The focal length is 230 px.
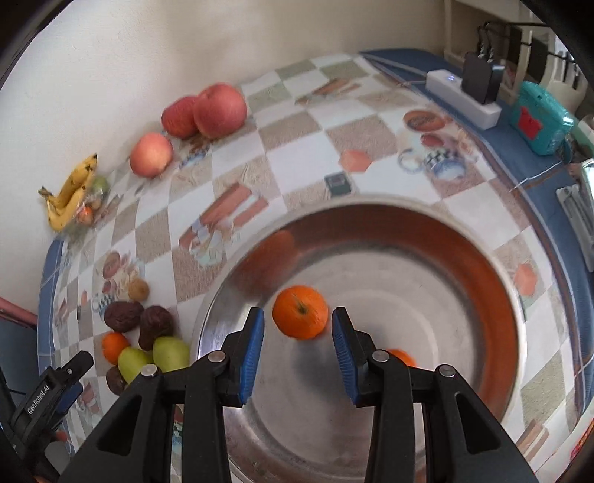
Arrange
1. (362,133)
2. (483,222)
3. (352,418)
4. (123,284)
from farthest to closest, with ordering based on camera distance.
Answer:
(123,284) → (362,133) → (483,222) → (352,418)

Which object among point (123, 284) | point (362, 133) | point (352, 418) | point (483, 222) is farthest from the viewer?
point (123, 284)

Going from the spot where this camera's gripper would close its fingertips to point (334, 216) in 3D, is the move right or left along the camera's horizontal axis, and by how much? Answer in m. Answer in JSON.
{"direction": "right", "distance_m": 0.026}

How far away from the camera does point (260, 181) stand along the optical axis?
0.214 m

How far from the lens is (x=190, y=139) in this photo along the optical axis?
30.7 centimetres

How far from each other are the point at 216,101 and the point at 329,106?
141 millimetres

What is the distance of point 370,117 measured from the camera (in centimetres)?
20.8

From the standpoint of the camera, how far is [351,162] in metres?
0.197

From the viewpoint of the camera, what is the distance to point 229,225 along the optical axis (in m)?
0.208

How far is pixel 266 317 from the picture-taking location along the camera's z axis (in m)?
0.168

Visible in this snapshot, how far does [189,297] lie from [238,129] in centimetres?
22.7

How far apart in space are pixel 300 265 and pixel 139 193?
28.9cm

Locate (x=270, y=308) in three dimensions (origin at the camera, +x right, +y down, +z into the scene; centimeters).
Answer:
(-1.9, 4.0, 16.8)

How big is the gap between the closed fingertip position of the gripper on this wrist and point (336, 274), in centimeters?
5.3

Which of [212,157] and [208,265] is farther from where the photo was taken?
[212,157]

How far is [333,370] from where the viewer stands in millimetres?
144

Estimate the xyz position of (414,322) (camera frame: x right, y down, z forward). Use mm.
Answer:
(84, 48, 141)

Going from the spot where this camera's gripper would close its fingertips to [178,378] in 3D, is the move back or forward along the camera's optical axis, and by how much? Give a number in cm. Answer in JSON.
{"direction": "back", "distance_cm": 6.8}

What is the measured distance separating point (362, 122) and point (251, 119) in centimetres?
15.8

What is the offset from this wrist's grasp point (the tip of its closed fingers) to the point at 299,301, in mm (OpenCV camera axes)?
(1, -9, 3)

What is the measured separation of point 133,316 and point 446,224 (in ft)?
0.949

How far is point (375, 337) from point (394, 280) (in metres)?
0.043

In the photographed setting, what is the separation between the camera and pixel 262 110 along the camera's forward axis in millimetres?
281

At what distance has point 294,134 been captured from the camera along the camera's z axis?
8.86 inches

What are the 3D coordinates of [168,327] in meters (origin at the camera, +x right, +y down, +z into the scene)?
(-0.114, 0.064, 0.173)

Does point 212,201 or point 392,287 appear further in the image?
point 212,201

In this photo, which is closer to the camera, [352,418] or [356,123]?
[352,418]
